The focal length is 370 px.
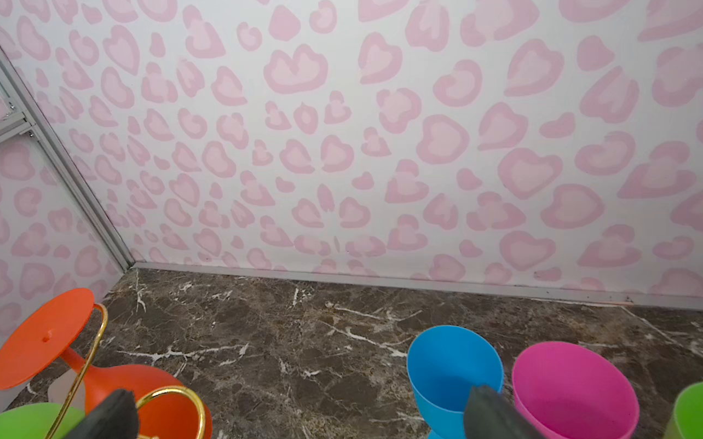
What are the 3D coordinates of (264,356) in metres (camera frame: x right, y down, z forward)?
(-0.147, 0.211, 0.607)

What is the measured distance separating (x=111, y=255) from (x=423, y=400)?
0.854m

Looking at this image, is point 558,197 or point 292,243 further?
point 292,243

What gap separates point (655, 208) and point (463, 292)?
10.35 inches

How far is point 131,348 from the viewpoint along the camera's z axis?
2.176 ft

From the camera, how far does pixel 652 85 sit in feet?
1.469

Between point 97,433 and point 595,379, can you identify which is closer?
point 97,433

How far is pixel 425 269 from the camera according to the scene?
0.683 m

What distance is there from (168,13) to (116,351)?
58.6 cm

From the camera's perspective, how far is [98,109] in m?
0.641

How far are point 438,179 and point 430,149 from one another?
0.049m

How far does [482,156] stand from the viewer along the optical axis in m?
0.538

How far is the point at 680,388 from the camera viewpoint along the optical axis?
49.1 centimetres

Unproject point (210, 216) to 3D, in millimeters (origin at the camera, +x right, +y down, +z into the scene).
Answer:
(-299, -6, 739)

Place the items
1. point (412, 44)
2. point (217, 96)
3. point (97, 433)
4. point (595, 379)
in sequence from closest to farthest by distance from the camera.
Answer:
1. point (97, 433)
2. point (595, 379)
3. point (412, 44)
4. point (217, 96)

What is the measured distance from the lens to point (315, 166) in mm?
610

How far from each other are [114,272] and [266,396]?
23.04 inches

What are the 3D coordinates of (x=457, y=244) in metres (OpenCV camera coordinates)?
(0.167, 0.037, 0.636)

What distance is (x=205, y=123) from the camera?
0.611 meters

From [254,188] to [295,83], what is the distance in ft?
0.702

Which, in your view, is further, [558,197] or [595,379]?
[558,197]

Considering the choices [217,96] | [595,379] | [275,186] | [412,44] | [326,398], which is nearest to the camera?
[595,379]

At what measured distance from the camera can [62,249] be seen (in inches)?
29.79
